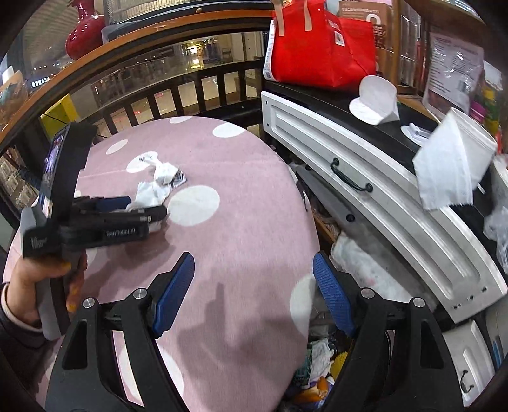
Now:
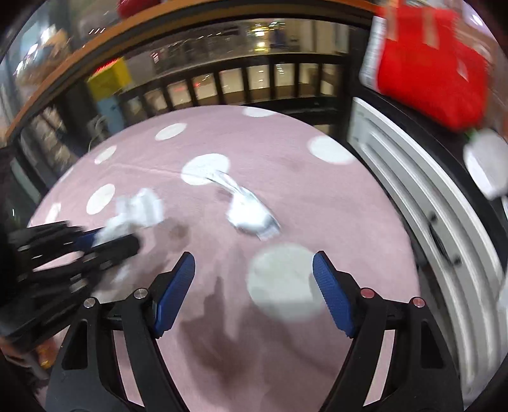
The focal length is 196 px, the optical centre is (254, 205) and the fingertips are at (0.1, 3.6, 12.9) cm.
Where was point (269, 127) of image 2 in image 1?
[188, 126]
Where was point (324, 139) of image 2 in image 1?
[224, 125]
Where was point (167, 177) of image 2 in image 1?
[116, 174]
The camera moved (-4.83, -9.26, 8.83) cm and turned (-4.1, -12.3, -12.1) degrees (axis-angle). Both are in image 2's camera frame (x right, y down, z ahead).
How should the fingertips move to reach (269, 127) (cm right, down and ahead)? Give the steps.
In image 1: (188, 126)
Lens distortion: too large to triangulate
Depth: about 32.0 cm
Right of the camera: about 2.6 cm
Down from the camera: about -13.7 cm
From the fingertips = (right, down, depth) - fingertips = (2.6, -13.7, 32.0) - (0.1, 3.6, 12.9) = (2.5, -17.3, 19.1) cm
Between the fingers? no
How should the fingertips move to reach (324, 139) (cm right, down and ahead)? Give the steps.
In image 1: (224, 125)
Lens distortion: too large to triangulate
Depth: about 28.0 cm
Right of the camera: about 10.8 cm
Down from the camera: about -10.3 cm
From the fingertips = (right, down, depth) - fingertips = (10.8, -10.3, 28.0) - (0.1, 3.6, 12.9) = (10.7, -13.9, 15.1) cm
Between the fingers? no
